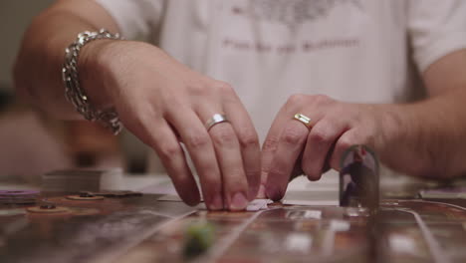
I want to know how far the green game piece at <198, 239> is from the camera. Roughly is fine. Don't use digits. three hundred twenty-six millimetres
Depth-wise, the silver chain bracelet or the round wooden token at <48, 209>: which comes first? the round wooden token
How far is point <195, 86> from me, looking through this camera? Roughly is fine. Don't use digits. four hundred thirty millimetres
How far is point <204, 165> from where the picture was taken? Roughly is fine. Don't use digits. four hundred eleven millimetres
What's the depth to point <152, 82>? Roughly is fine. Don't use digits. four hundred thirty-five millimetres
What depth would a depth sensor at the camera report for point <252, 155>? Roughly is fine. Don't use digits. four hundred eighteen millimetres
